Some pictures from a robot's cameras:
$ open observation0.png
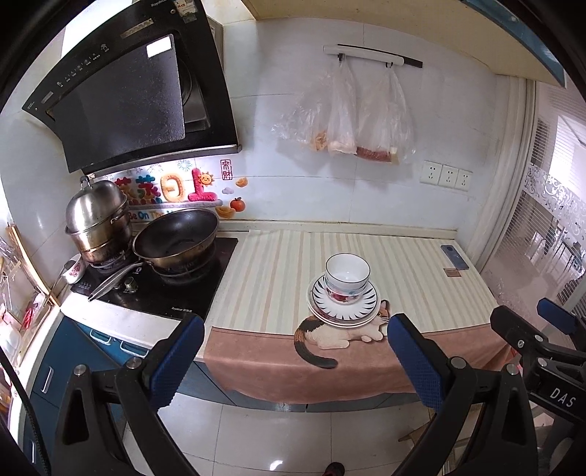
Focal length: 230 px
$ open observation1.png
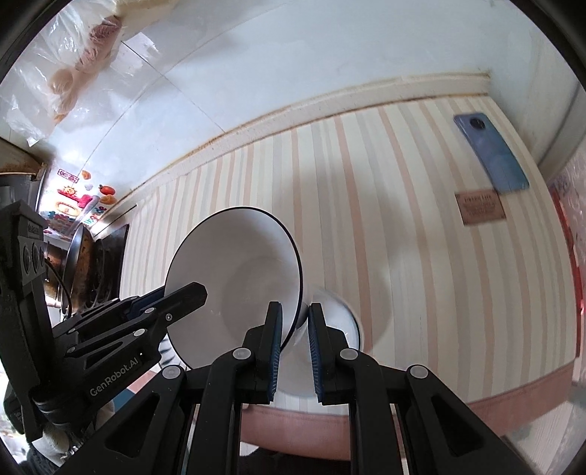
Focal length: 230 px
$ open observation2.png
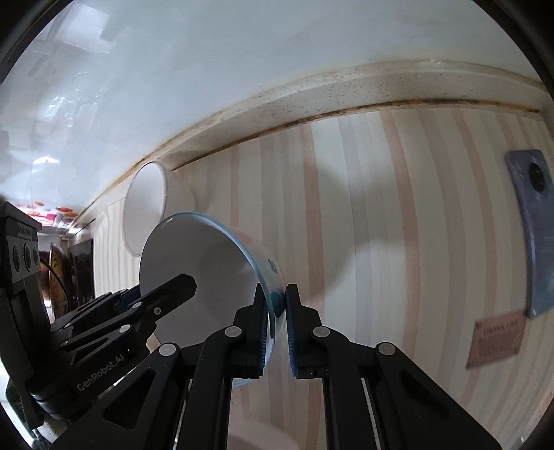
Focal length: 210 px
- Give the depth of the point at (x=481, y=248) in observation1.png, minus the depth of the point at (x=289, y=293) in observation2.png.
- 11.0cm
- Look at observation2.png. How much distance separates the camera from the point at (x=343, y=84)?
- 14.1cm
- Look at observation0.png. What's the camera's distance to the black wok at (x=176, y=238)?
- 74.7cm
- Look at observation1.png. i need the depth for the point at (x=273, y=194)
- 37.0cm
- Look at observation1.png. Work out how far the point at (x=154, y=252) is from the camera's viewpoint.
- 47.7cm
